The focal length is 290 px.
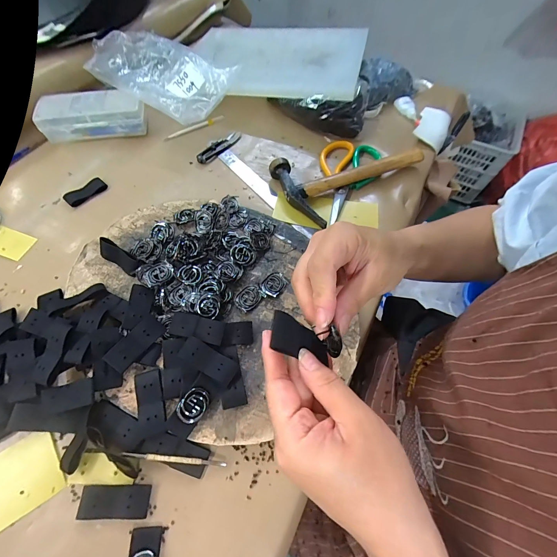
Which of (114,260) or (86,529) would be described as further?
(114,260)

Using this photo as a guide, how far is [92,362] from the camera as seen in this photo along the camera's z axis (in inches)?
11.75

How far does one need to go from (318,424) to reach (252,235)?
0.268 metres

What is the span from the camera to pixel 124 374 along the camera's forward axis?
30.6 centimetres

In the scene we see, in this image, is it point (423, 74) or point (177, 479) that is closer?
point (177, 479)

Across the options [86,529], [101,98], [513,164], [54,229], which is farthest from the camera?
[513,164]

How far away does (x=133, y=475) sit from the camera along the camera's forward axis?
273 millimetres

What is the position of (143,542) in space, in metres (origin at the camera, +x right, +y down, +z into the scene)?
(-0.118, 0.230, 0.250)

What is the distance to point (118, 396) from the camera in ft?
0.974

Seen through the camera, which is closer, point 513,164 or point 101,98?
point 101,98

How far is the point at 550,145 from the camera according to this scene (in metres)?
1.215

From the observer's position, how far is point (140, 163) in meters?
0.509

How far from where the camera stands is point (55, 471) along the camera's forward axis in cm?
27.5

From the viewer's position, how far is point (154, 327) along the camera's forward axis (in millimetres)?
320

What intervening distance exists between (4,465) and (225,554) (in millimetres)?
227

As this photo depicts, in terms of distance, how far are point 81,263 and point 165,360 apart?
0.600ft

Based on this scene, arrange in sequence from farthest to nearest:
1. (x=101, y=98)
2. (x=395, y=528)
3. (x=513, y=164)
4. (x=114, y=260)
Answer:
(x=513, y=164) > (x=101, y=98) > (x=114, y=260) > (x=395, y=528)

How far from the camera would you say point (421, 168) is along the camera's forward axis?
50.1cm

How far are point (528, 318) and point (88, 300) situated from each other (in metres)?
0.414

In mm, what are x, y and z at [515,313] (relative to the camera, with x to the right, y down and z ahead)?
(177, 26, 222)

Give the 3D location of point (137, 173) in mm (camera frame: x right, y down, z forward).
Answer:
(-239, -178, 492)

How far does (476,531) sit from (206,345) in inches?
10.04

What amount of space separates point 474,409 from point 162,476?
0.277 metres
